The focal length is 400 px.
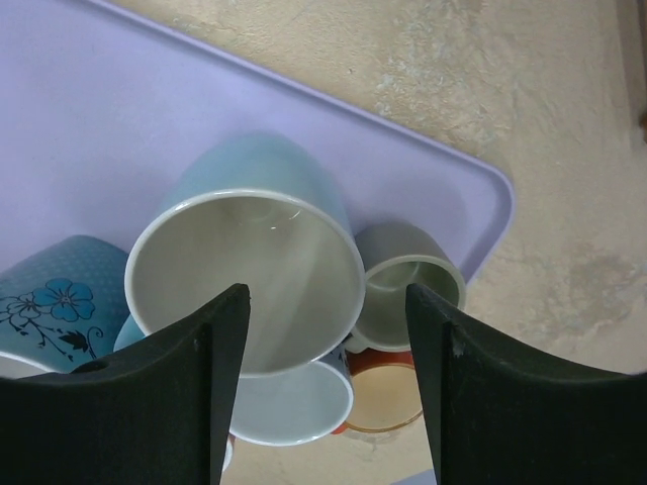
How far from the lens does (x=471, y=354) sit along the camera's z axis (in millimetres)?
82

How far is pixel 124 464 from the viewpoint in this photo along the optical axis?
0.065 metres

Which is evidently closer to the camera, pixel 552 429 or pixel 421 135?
pixel 552 429

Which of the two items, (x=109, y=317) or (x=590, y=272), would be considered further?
(x=590, y=272)

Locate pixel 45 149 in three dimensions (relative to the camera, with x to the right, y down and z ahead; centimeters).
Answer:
(-14.9, -5.2, 20.5)

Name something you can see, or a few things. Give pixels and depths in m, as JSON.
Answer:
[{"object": "orange cup", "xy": [382, 399], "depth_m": 0.275}, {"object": "small grey cup", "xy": [389, 253], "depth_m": 0.205}, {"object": "lavender tray", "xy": [121, 121], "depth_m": 0.202}, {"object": "light blue cup", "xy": [253, 253], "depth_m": 0.219}]

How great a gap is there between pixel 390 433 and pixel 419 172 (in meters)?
0.255

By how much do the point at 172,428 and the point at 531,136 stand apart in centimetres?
23.7

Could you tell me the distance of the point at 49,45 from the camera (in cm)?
18.2

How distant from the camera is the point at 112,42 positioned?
0.184 metres

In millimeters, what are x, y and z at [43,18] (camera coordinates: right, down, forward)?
(-129, -103, 176)

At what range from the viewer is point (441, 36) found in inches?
7.84

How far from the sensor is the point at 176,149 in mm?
212

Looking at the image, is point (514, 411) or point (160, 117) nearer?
point (514, 411)

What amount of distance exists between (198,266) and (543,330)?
0.275 m

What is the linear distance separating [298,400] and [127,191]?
153 millimetres

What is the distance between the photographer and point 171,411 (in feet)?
0.254

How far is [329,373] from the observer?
22.0 cm
